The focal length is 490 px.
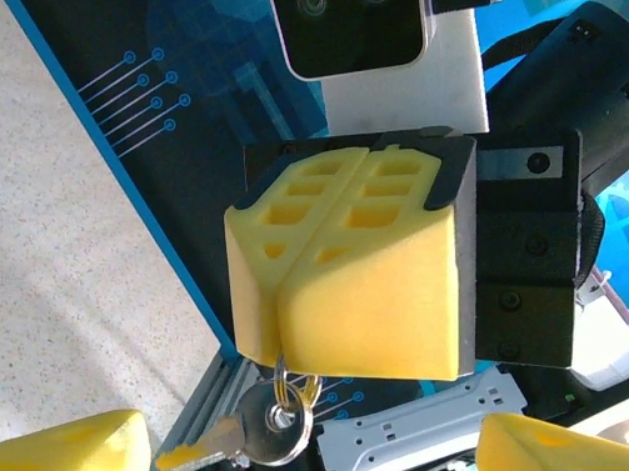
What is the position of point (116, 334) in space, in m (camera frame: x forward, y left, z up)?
(0.510, 0.211, -0.105)

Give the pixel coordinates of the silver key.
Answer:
(276, 441)

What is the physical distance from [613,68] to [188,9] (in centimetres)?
64.4

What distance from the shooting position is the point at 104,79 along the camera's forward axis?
2.372 ft

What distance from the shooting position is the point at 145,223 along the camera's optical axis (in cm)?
71.5

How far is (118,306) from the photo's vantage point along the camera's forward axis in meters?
0.537

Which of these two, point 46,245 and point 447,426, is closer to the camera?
point 447,426

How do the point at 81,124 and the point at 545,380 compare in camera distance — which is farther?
the point at 81,124

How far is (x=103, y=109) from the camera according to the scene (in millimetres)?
731

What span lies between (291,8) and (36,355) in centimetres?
37.9

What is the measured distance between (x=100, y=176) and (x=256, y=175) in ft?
1.833

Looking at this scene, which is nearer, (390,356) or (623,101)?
(390,356)

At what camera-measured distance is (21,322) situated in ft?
1.314

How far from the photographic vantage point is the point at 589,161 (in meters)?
0.192

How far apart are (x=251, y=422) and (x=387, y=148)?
78mm

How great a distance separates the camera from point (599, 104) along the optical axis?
0.605 feet

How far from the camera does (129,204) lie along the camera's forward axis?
0.684 m

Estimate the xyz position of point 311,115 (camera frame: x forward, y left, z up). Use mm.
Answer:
(711, 4, 172)

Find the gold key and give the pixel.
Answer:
(199, 450)
